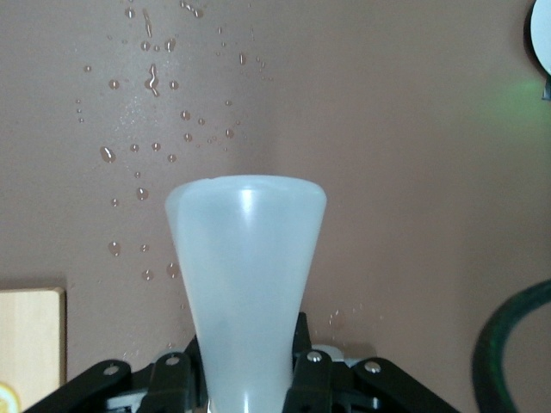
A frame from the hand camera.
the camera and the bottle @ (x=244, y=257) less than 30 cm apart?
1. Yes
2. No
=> 1. Yes
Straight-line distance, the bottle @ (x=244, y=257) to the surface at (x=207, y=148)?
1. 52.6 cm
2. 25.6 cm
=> 2. 25.6 cm
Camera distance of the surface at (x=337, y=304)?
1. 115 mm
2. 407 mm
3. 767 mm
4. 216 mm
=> 2. 407 mm
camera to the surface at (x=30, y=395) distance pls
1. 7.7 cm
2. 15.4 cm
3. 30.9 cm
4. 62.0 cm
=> 3. 30.9 cm
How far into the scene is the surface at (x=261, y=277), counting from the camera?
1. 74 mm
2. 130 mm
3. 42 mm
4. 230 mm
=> 2. 130 mm
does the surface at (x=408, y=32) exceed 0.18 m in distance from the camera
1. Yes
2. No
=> 1. Yes
